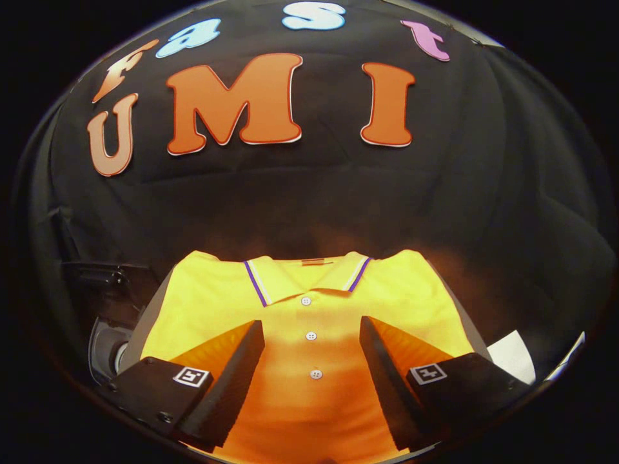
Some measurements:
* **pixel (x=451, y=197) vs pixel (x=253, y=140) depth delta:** 127 millimetres
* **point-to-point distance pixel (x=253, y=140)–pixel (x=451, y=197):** 679 millimetres
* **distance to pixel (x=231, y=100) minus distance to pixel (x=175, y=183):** -117 millimetres
